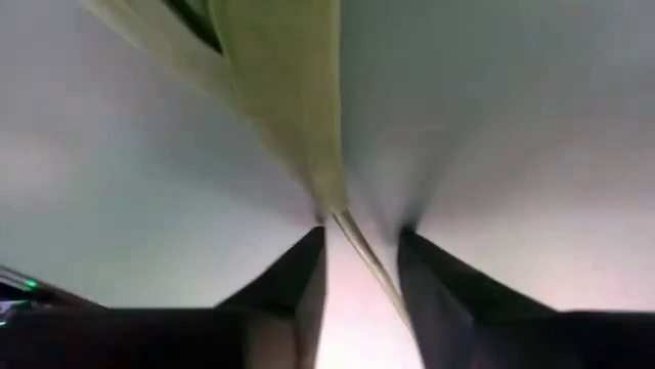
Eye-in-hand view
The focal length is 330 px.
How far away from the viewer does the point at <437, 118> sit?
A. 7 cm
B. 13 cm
A
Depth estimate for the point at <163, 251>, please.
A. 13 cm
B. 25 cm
A
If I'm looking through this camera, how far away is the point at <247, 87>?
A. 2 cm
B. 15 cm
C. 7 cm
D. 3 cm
C
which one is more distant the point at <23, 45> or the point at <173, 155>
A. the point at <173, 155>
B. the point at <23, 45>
A
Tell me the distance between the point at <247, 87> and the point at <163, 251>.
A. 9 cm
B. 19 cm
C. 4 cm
A
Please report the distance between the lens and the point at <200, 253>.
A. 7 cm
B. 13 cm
B
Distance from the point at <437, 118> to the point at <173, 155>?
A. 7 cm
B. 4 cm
A
